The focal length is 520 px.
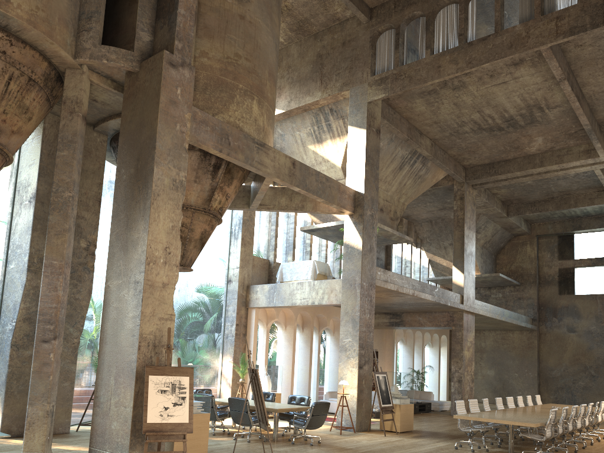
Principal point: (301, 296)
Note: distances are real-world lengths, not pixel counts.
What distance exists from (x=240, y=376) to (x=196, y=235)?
560cm

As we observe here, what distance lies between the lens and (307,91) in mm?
15571

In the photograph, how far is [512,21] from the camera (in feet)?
58.4

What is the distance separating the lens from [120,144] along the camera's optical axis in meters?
8.66

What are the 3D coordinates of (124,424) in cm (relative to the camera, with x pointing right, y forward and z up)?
(-260, 758, -187)

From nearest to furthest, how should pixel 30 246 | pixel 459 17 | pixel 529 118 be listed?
pixel 30 246
pixel 459 17
pixel 529 118

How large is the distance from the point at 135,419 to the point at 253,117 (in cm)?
680

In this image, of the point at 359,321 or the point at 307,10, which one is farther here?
the point at 307,10

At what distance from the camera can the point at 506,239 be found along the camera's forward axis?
2719 centimetres

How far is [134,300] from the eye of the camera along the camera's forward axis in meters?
7.81

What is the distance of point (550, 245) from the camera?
26577mm

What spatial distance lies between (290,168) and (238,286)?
18.1ft

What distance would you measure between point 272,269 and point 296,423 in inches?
305

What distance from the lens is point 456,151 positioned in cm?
1838

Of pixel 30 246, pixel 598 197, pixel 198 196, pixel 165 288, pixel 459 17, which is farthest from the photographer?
pixel 598 197

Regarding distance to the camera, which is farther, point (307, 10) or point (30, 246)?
point (307, 10)

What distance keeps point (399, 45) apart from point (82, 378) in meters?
37.1

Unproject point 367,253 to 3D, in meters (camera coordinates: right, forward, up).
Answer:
(1.75, 13.80, 1.14)

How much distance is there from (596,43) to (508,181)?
7.79 m

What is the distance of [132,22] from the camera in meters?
10.6

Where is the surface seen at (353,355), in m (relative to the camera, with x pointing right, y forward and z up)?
(1.33, 13.35, -1.51)

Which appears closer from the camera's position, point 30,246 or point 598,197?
point 30,246

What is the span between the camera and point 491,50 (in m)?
12.0
